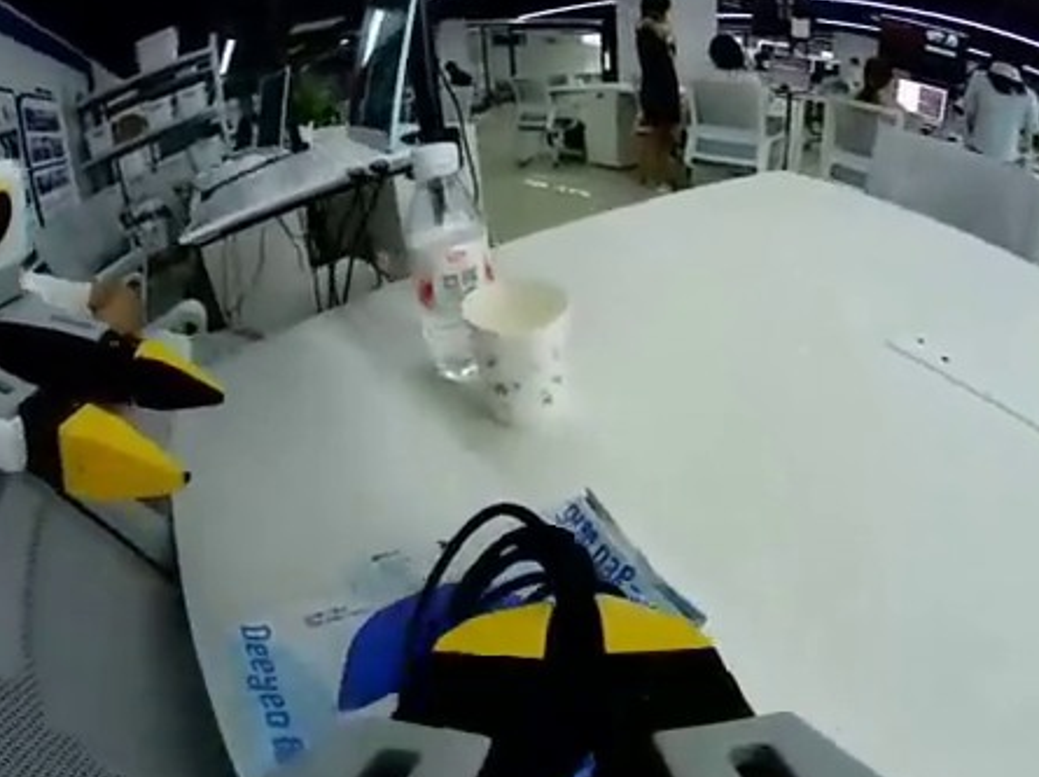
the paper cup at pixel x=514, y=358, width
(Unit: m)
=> 0.056 metres
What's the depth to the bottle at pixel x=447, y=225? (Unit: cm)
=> 31.1 centimetres
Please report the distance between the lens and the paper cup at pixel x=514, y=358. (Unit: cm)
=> 29.3 centimetres
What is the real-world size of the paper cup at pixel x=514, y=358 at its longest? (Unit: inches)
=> 3.9 inches
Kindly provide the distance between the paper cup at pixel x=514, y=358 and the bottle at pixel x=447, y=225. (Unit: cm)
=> 10.3 centimetres
